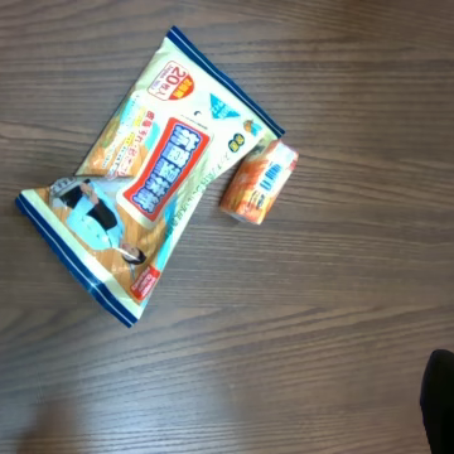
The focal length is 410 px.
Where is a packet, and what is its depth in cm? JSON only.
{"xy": [110, 215], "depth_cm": 32.9}
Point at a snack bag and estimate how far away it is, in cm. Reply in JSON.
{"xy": [269, 164], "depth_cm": 35.6}
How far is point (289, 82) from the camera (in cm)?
40.6
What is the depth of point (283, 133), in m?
0.402
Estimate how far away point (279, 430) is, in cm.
43.3
